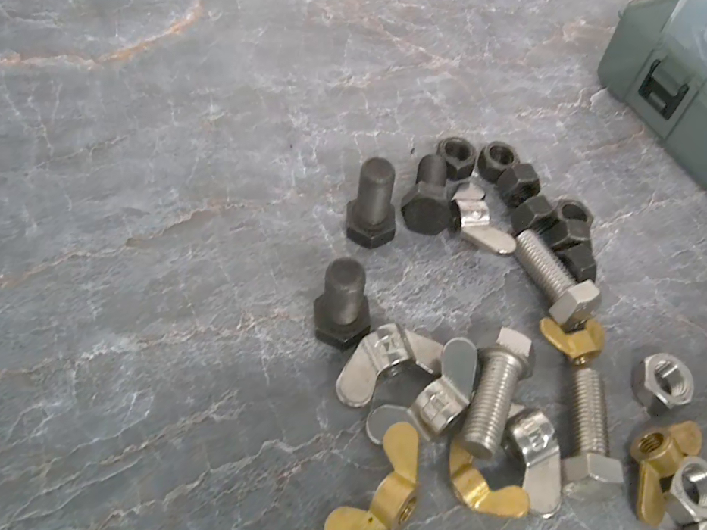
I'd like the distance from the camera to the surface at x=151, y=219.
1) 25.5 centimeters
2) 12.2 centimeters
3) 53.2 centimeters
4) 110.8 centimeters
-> 1) 25.5 centimeters
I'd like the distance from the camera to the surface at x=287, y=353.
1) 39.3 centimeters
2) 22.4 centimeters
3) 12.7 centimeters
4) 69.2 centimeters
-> 2) 22.4 centimeters
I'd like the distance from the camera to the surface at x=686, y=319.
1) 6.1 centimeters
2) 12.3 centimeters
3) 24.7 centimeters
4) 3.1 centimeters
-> 3) 24.7 centimeters
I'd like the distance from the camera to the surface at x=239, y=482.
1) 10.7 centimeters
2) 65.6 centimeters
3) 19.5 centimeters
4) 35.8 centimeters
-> 3) 19.5 centimeters
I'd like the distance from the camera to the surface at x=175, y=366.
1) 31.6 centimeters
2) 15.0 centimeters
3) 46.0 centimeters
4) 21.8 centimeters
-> 4) 21.8 centimeters
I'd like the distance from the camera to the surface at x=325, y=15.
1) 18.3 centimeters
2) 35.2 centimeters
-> 2) 35.2 centimeters
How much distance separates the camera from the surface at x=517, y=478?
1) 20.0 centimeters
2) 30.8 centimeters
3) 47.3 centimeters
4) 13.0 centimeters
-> 1) 20.0 centimeters
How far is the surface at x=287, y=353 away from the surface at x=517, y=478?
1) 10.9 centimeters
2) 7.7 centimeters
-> 1) 10.9 centimeters
